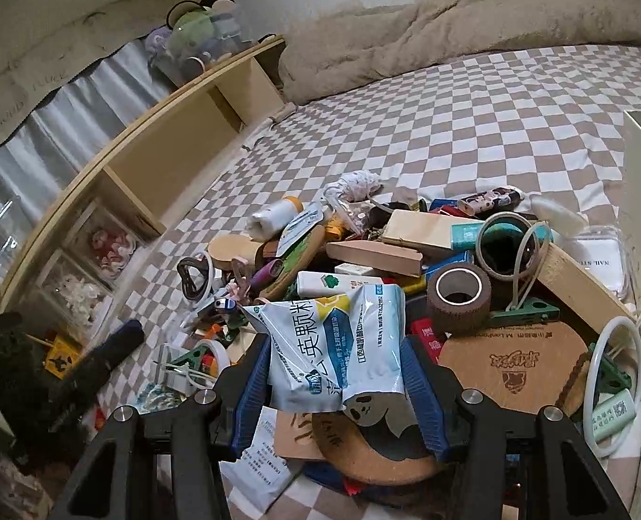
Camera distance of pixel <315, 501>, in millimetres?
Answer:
159mm.
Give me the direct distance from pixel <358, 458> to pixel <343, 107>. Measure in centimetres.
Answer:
82.8cm.
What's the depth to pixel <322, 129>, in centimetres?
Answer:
68.9cm.
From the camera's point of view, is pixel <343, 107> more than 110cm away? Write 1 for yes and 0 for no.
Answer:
0
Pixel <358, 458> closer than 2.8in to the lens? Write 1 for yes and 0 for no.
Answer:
0
